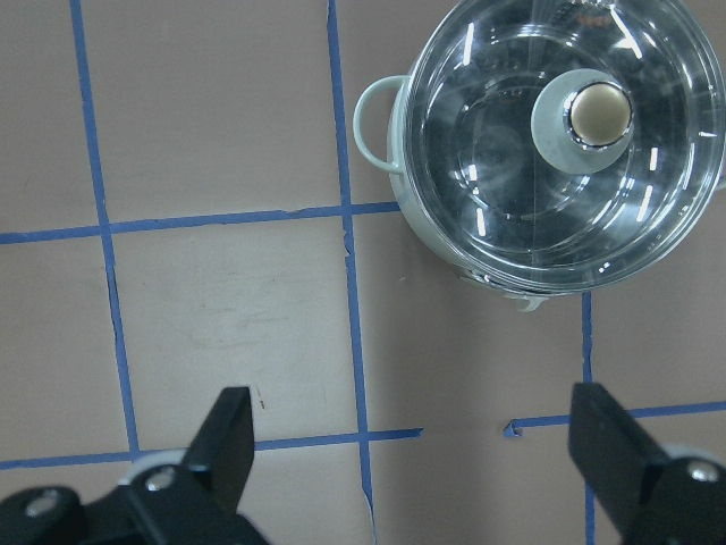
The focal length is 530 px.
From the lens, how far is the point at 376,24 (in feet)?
1.652

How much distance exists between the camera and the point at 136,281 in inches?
20.72

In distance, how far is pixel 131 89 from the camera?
1.653 feet

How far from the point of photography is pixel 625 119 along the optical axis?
33.0 cm

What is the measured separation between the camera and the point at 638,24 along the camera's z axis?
1.300 ft

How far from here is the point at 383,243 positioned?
529 mm

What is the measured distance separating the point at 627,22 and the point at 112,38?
1.473 feet

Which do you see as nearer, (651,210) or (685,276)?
(651,210)

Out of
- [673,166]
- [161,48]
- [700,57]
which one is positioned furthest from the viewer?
[161,48]

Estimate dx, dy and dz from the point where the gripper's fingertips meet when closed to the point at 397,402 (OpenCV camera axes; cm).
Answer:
(1.5, 9.8, 39.1)

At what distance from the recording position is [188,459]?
109mm

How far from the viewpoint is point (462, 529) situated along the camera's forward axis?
570 mm

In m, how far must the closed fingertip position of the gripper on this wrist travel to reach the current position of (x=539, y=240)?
0.357

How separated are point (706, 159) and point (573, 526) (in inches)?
15.82

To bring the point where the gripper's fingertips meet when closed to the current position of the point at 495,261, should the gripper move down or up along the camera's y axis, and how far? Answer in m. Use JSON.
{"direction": "up", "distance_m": 0.045}

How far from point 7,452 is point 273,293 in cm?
32.3

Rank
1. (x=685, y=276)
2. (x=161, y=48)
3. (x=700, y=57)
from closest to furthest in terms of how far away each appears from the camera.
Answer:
(x=700, y=57), (x=161, y=48), (x=685, y=276)

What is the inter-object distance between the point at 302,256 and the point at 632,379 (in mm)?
366

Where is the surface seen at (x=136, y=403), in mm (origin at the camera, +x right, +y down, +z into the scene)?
(-241, 136, 542)

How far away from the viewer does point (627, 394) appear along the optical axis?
55.7 centimetres

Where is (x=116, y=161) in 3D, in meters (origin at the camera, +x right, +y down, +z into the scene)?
(-0.247, -0.105, 0.511)

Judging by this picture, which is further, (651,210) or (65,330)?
(65,330)

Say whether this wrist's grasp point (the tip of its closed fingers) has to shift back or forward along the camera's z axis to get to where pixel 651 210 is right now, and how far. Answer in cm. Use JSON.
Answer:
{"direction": "forward", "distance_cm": 26.5}

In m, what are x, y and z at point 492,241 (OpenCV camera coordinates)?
(0.109, -0.027, 0.481)

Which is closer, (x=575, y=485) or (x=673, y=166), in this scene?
(x=673, y=166)

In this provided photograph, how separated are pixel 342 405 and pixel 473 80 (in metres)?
0.339

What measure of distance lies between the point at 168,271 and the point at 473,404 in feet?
1.110
